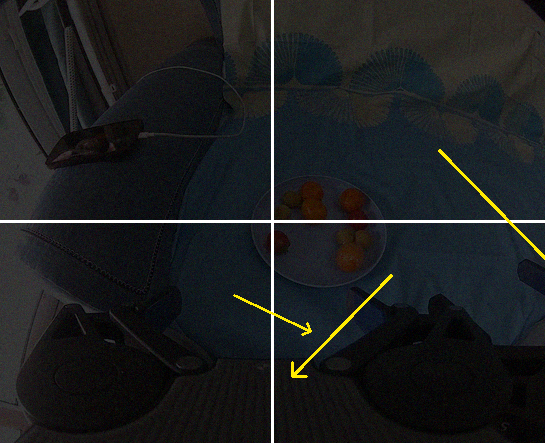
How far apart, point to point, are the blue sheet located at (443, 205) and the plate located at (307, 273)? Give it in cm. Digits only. 29.3
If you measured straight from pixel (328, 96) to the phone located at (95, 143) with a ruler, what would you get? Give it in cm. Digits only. 54.5
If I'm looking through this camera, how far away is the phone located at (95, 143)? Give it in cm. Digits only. 27.8
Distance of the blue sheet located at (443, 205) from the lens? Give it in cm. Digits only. 37.9
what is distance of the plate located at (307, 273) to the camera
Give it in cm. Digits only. 32.8
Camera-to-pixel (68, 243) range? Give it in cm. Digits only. 21.2
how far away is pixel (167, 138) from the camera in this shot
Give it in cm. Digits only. 35.7
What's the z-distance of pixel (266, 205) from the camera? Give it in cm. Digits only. 38.5
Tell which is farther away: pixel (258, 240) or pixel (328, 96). pixel (328, 96)
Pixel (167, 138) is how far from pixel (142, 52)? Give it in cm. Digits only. 71.8
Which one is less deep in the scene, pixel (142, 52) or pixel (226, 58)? pixel (226, 58)
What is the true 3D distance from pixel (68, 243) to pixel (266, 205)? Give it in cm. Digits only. 28.0
